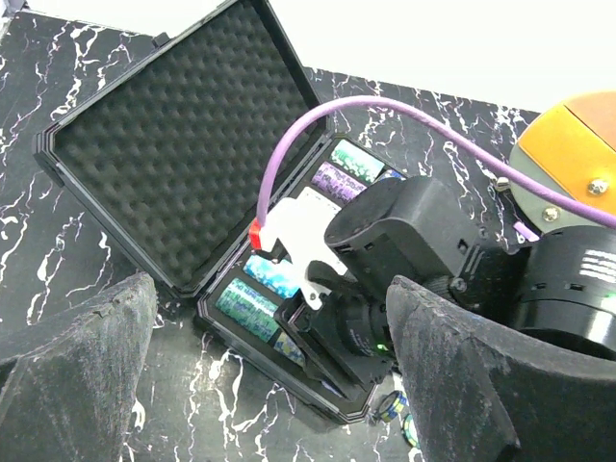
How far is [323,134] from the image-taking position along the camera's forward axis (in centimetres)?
58.4

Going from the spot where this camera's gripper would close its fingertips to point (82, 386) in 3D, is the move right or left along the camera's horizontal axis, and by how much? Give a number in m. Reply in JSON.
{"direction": "left", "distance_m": 0.036}

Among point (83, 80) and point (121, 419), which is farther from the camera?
point (83, 80)

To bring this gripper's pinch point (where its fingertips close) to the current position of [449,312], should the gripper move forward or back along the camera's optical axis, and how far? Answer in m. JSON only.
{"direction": "back", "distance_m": 0.041}

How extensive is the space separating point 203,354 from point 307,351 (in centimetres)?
18.9

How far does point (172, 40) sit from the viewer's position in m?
0.417

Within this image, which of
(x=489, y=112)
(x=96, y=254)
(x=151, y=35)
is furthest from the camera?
(x=489, y=112)

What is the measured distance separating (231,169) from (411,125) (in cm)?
37.0

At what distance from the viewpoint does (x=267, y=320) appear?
16.76 inches

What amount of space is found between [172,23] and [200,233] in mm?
406

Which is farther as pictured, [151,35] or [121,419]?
[151,35]

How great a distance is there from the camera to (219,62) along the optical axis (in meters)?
0.482

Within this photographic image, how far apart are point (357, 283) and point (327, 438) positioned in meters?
0.239

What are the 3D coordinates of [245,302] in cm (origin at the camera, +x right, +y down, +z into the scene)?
(-6.5, 7.4, 42.8)

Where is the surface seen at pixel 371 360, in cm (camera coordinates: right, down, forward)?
(4.7, 9.9, 32.0)

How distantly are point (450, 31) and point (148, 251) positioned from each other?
0.600 meters

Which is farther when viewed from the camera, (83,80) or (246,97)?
(83,80)

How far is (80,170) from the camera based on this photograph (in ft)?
1.191

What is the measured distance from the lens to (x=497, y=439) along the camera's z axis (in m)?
0.077

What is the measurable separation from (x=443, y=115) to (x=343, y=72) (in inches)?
7.63

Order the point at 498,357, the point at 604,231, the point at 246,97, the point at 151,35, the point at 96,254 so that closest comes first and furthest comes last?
the point at 498,357 < the point at 604,231 < the point at 96,254 < the point at 246,97 < the point at 151,35

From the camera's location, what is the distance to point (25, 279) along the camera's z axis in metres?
0.436

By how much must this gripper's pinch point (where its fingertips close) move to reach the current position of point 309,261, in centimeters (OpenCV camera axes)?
(1.4, 0.2, 14.1)

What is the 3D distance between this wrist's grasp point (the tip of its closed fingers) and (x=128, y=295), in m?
0.050

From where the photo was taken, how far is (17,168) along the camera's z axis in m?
0.491

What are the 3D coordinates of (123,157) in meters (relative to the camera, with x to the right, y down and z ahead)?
(-0.181, -0.072, 0.396)

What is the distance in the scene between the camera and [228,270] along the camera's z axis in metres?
0.455
